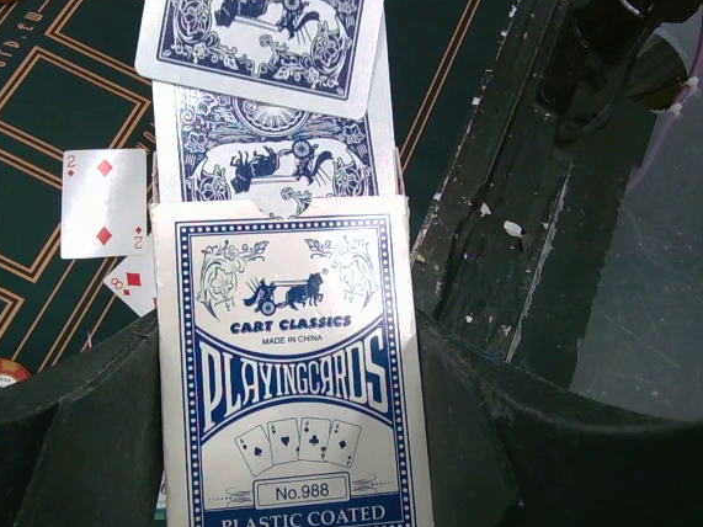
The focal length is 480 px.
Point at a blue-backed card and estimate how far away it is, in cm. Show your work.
Position in the image: (269, 31)
Opposite edges: (145, 0), (376, 39)
Size in the image = √((376 − 145)² + (39 − 0)²) = 234 px
Actual size ≈ 6.4 cm
Depth = focal length × actual size ÷ size in the image = 480 × 6.4 ÷ 234 = 13.1 cm
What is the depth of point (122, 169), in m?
0.380
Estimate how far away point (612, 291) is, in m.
0.411
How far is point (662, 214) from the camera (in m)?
0.436
